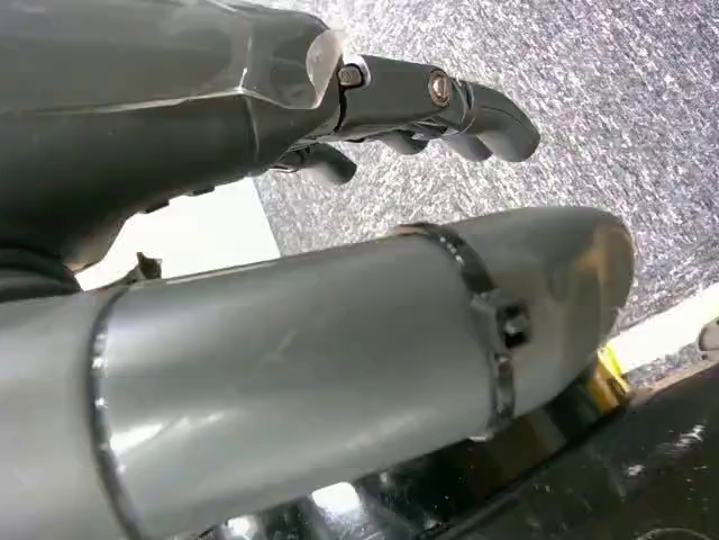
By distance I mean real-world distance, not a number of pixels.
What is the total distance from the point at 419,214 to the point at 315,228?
15.32 inches

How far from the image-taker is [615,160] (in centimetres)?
57.6

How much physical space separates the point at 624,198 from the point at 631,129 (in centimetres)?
8.4

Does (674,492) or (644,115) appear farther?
(644,115)

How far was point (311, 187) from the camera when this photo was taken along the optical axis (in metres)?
1.20

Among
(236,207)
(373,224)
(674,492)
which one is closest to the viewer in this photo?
(674,492)

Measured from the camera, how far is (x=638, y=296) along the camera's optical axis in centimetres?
56.8

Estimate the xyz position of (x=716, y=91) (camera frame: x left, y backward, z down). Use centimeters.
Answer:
(-38.5, -47.7, -19.3)

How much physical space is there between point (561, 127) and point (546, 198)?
0.10 m

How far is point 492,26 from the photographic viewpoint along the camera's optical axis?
2.354 ft

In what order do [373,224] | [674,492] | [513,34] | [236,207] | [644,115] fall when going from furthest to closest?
[236,207] > [373,224] > [513,34] > [644,115] > [674,492]

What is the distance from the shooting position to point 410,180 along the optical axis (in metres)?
0.90

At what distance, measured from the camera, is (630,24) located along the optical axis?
544 millimetres

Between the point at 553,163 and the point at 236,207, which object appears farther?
the point at 236,207

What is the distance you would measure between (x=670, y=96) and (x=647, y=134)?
0.154 ft

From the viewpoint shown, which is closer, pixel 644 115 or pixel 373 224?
pixel 644 115

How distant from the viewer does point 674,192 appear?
521 millimetres

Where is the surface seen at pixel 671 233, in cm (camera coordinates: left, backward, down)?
(-36.8, -52.9, -4.3)

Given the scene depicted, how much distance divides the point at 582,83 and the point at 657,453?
0.65 m

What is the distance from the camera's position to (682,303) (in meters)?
0.53

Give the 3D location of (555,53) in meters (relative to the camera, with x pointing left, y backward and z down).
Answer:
(-0.269, -0.632, -0.297)

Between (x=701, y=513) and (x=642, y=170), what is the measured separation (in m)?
0.58

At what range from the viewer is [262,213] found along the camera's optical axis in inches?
55.63
